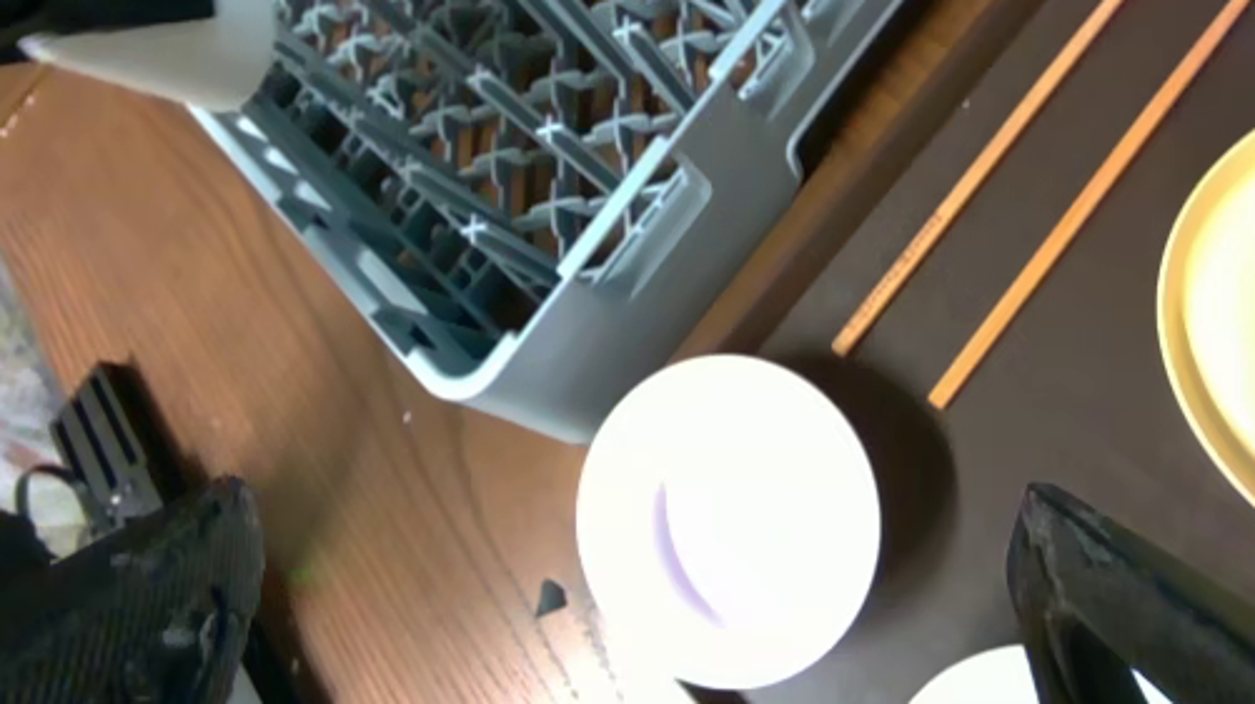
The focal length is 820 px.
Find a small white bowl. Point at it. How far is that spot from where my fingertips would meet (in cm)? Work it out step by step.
Where the fingertips would meet: at (622, 553), depth ≈ 9.5 cm
Small white bowl: at (727, 509), depth ≈ 34.6 cm
Forward = object depth − fingertip depth = 34.6 − 9.5 = 25.1 cm
Right of the fingertips ≈ 4.4 cm
Down from the fingertips ≈ 7.4 cm
Straight-line distance = √(forward² + right² + down²) = √(25.1² + 4.4² + 7.4²) = 26.5 cm
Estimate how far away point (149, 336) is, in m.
0.565
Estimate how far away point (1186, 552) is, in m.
0.278
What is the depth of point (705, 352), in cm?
37.6
